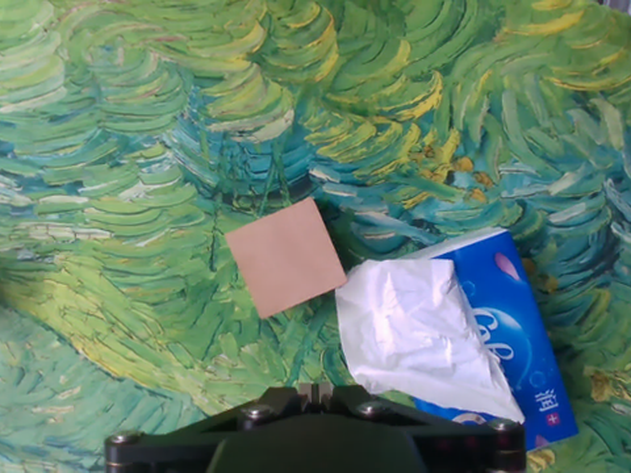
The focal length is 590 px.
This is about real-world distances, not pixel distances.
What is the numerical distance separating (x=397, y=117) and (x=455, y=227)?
8.9 centimetres

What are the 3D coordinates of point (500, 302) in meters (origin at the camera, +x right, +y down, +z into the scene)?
(0.122, 0.044, 0.391)

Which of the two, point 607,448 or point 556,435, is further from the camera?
point 607,448

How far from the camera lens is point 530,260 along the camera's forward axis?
42.7 centimetres

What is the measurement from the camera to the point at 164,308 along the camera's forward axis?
42.4 centimetres

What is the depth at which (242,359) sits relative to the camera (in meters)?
0.43

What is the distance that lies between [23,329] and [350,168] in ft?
0.84

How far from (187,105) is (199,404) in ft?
0.69

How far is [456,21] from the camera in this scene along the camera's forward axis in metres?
0.41

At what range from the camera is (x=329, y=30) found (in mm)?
415

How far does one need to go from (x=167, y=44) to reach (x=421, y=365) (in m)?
0.28

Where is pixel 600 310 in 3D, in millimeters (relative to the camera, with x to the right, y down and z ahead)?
(207, 54, 431)

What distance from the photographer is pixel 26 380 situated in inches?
16.77

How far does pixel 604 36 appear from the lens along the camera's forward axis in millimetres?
418

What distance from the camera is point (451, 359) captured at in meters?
0.38

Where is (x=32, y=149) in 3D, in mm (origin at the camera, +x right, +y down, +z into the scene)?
(-198, -61, 421)

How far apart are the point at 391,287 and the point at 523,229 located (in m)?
0.11

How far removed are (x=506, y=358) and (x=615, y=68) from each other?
0.22 metres

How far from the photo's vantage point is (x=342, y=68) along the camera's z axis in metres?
0.42
